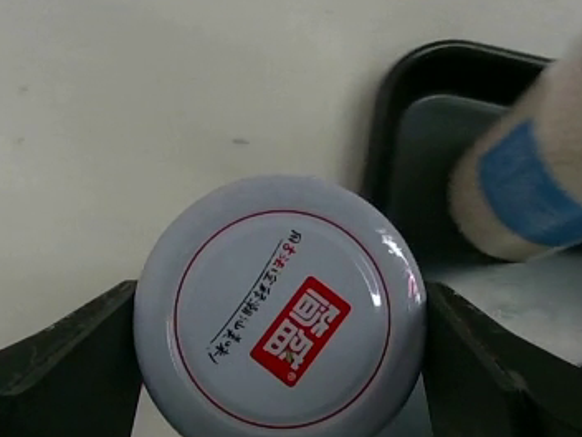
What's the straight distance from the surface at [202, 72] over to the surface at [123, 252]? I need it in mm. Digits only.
91

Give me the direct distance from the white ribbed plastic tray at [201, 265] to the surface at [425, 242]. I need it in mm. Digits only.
not found

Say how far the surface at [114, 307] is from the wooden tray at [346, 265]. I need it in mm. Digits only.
not in view

